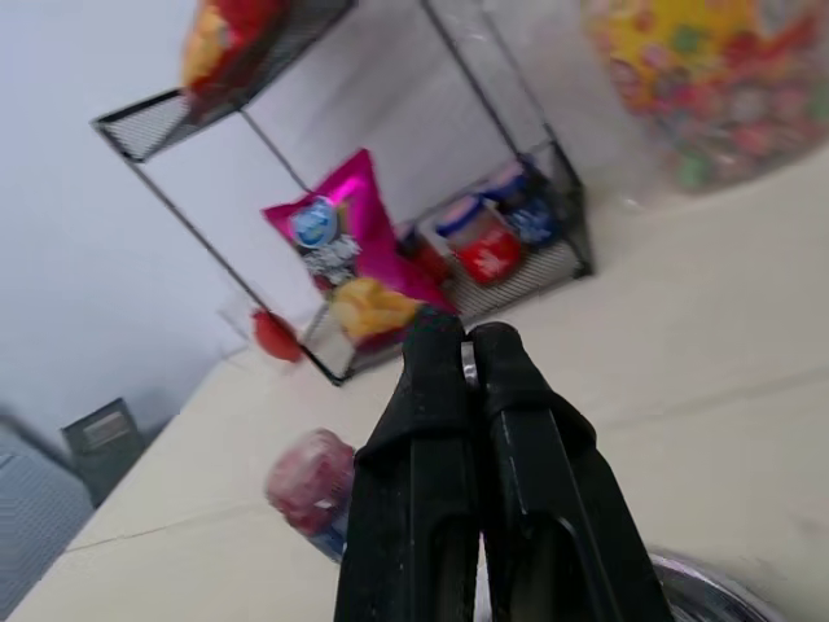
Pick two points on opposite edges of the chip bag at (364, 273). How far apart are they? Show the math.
True size: about 16.6 cm
Endpoints: (318, 188), (396, 331)
Apparent size = sqrt((396 - 318)^2 + (331 - 188)^2) = 163 px
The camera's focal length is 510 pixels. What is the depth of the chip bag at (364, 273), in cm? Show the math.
Depth = focal length * true size / apparent size = 510 * 16.6 / 163 = 51.9 cm
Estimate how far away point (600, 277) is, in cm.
41.4
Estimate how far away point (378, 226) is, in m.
0.502
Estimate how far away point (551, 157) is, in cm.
51.1
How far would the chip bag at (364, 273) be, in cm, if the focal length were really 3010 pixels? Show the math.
Depth = focal length * true size / apparent size = 3010 * 16.6 / 163 = 306.5 cm
